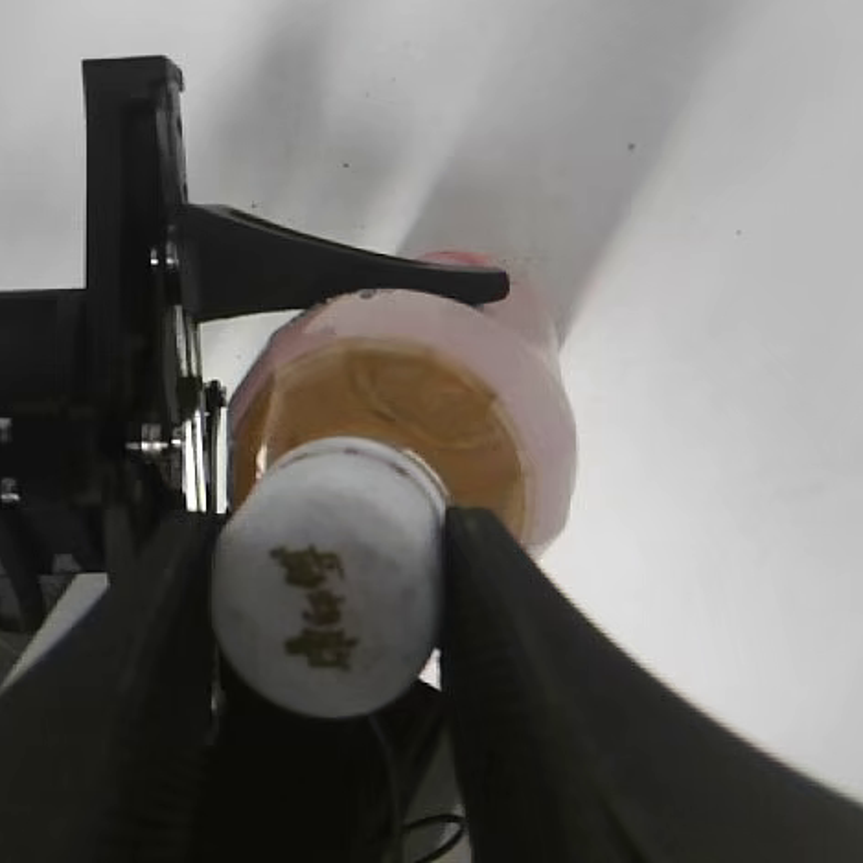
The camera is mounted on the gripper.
1. What's the fingertip-to-target distance if the target is the white cap located at column 326, row 578? I need it in inches.
0.7 inches.
